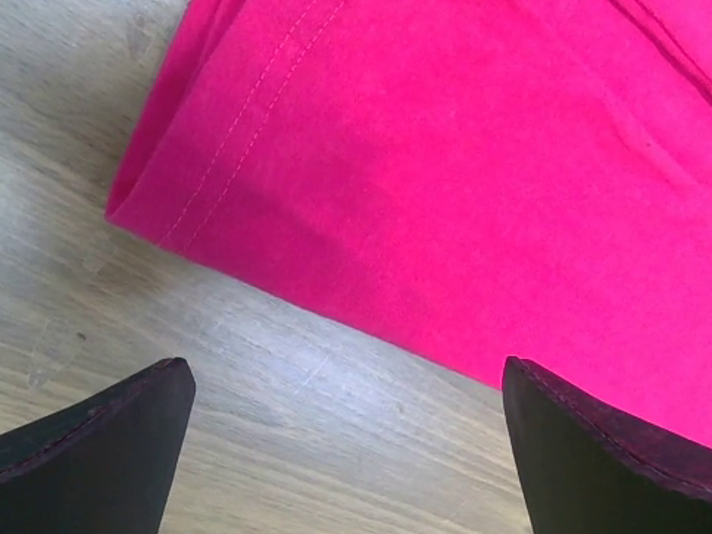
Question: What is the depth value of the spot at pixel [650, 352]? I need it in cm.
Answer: 25.6 cm

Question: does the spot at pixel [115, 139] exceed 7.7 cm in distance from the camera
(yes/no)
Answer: yes

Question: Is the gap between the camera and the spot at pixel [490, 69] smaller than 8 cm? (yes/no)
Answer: no

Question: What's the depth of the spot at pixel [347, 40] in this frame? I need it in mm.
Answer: 168 mm

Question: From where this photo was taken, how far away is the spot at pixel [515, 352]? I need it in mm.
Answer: 227 mm

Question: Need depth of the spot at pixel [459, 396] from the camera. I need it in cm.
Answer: 22.8 cm

